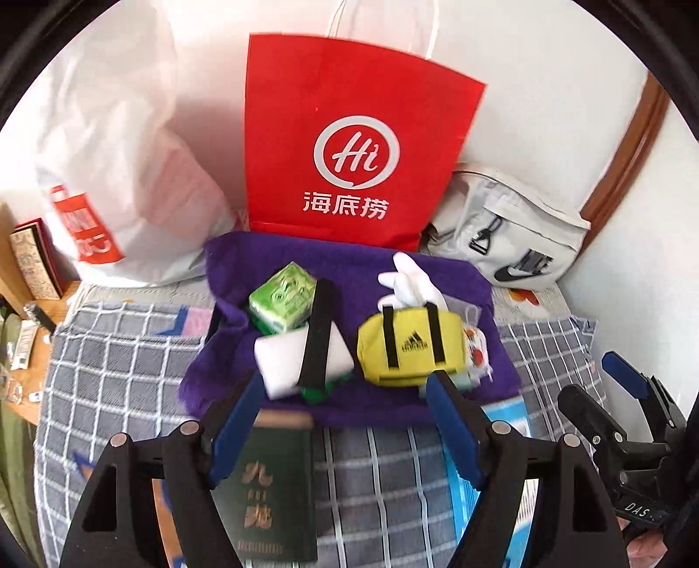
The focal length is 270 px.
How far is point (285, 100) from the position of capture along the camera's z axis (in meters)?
0.18

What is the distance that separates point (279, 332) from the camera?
260 millimetres

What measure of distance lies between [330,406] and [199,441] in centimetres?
19.2

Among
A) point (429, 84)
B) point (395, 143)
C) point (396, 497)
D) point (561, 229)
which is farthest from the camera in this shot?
point (561, 229)

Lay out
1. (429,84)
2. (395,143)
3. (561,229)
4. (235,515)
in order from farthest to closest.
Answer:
(561,229) > (395,143) > (429,84) > (235,515)

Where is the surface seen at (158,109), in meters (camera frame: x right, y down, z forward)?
(-0.150, -0.156, 0.132)

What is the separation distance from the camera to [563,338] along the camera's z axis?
381 millimetres

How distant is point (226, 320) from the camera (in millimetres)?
248

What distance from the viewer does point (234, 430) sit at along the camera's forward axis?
3.09 inches

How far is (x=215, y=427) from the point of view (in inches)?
2.85

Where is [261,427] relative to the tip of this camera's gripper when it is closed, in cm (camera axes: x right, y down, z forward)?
(-6.0, 5.4, 4.1)

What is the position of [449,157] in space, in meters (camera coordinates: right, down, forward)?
(0.113, -0.159, 0.245)

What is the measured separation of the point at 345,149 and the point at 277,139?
6.8cm

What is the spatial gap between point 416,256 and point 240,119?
30.6cm

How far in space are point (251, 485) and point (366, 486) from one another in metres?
0.12

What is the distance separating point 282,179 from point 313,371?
0.20 m

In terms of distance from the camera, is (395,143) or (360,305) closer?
(395,143)

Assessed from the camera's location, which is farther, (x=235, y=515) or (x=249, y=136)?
(x=249, y=136)

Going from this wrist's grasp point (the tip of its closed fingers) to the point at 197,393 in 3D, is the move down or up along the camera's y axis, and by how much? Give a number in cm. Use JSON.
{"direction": "down", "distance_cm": 3.8}

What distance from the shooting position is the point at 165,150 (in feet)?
0.55

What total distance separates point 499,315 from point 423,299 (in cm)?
18.8

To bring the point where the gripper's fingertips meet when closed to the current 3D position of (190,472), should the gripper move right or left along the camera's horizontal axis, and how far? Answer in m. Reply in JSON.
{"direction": "left", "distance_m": 0.041}

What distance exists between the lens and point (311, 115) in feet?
0.66

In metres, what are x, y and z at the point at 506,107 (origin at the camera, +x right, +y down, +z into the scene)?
(0.255, -0.309, 0.279)

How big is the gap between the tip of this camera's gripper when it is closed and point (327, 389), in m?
0.13

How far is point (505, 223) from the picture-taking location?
0.32 meters

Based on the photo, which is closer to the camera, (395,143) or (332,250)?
(395,143)
